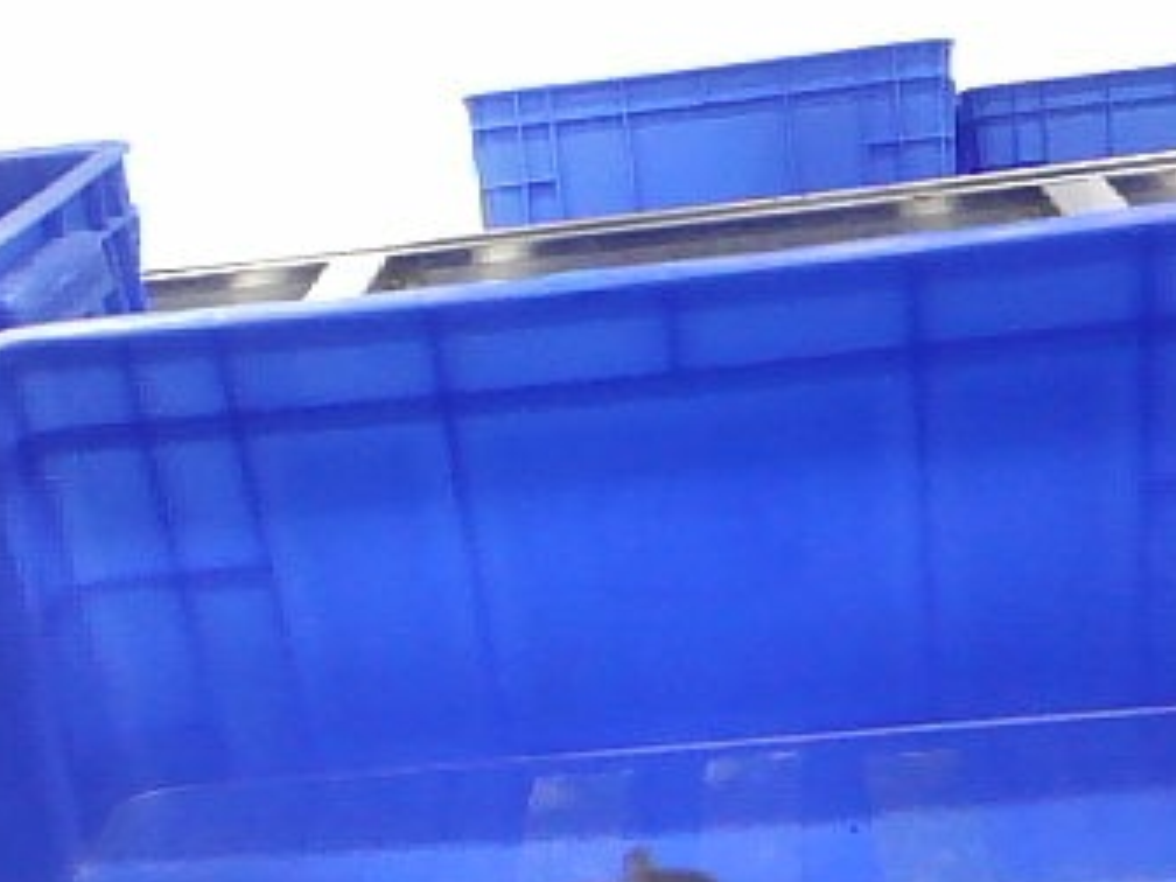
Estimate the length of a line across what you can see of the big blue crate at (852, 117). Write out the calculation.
True span ≈ 42.7 cm
Edge pixels: (478, 163), (954, 106)
Apparent span = √((954 - 478)² + (163 - 106)²) = 479 px
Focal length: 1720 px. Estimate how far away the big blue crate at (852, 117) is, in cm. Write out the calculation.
Distance = focal length × true span / apparent span = 1720 × 42.7 / 479 = 153.3 cm
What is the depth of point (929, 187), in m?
1.190
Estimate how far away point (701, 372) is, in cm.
50.4
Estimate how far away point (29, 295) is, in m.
0.675
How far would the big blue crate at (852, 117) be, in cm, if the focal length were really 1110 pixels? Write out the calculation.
Distance = focal length × true span / apparent span = 1110 × 42.7 / 479 = 98.9 cm
